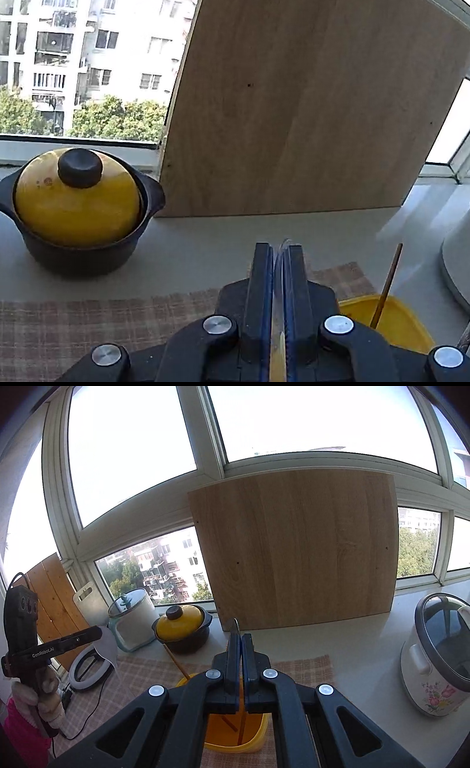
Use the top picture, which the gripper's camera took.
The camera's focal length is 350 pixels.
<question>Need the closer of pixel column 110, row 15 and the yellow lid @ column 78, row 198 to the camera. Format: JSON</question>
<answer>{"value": "yellow lid @ column 78, row 198"}</answer>
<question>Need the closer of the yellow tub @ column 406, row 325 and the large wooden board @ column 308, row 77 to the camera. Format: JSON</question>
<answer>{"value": "yellow tub"}</answer>
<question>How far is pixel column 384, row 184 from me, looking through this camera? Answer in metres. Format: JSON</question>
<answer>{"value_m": 0.670}</answer>
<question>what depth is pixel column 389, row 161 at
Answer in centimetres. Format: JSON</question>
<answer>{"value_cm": 63.6}</answer>
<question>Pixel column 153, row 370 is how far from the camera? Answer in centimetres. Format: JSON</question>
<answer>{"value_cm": 7.3}</answer>
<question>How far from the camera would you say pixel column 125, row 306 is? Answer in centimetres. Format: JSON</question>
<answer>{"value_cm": 37.3}</answer>
